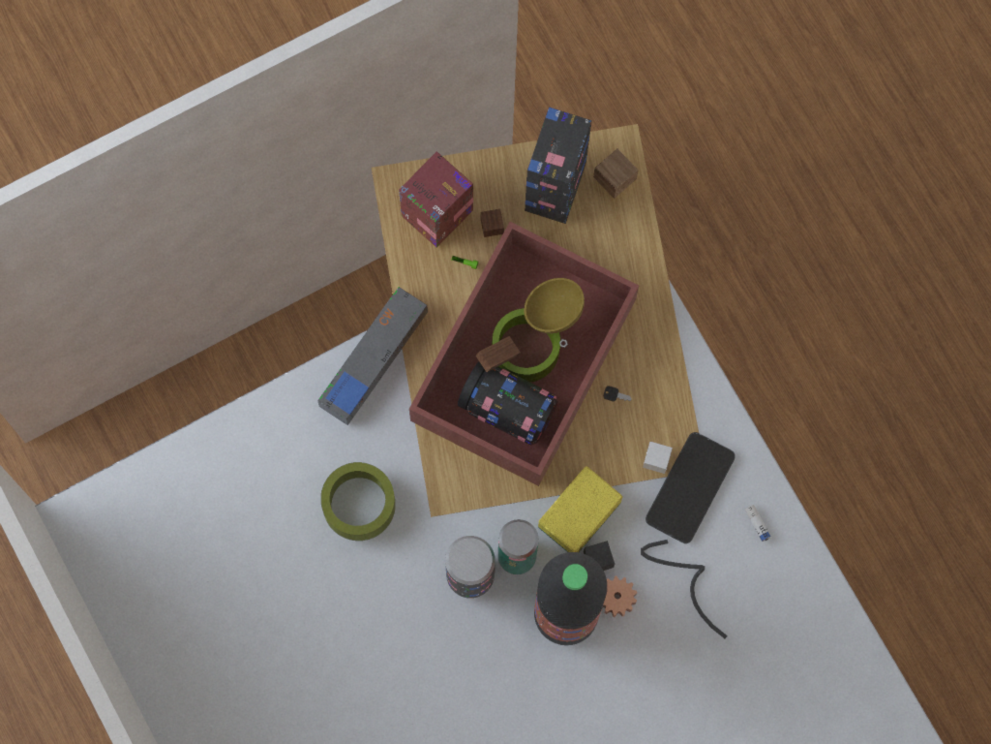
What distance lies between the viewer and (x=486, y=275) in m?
3.377

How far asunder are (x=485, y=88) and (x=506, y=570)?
84.0 centimetres

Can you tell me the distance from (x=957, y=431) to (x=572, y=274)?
3.545 ft

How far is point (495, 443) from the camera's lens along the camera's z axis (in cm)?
339.3

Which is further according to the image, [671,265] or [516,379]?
[671,265]

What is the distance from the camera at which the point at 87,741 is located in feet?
13.474

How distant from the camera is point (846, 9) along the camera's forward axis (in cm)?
443.7

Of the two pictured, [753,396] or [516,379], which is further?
[753,396]

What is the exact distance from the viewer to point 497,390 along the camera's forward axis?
333.2 centimetres

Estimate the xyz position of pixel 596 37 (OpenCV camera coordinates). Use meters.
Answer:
(0.182, -0.603, 4.420)

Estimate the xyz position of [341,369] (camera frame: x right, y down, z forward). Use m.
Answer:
(-0.213, -0.003, 3.381)

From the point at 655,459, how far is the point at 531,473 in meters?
0.175

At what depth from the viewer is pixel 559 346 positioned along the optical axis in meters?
3.378

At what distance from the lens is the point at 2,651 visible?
4.143 metres

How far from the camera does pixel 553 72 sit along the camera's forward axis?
440.3 centimetres

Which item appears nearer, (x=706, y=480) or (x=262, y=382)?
(x=706, y=480)

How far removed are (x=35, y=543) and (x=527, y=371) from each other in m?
0.728
